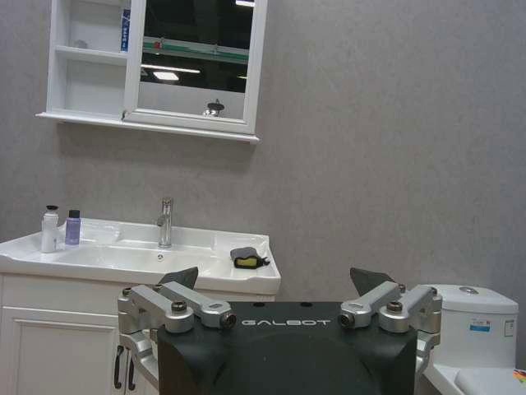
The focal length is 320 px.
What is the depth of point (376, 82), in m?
1.275
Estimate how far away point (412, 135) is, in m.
1.297
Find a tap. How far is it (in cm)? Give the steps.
Position in the image: (165, 220)
Edge pixels: (163, 248), (165, 198)
Apparent size = sqrt((165 - 163)^2 + (248 - 198)^2) = 50 px
Physical size: about 19.4 cm
Distance from the camera = focal length * physical size / apparent size = 320 * 19.4 / 50 = 124.2 cm
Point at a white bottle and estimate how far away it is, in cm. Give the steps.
Position in the image: (50, 221)
Edge pixels: (48, 252), (50, 206)
Apparent size = sqrt((50 - 48)^2 + (252 - 206)^2) = 46 px
Physical size: about 14.5 cm
Distance from the camera = focal length * physical size / apparent size = 320 * 14.5 / 46 = 100.9 cm
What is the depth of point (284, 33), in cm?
124.2
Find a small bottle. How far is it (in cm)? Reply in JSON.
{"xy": [74, 218], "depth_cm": 111.7}
